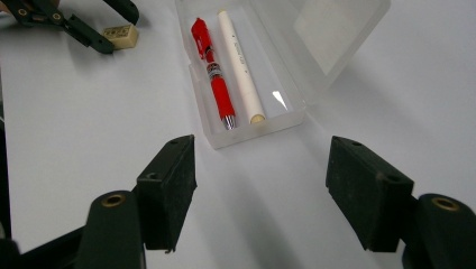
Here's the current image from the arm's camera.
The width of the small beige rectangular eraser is 2.9 centimeters.
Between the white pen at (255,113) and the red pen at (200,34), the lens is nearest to the white pen.
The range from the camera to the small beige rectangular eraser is 24.4 centimeters.
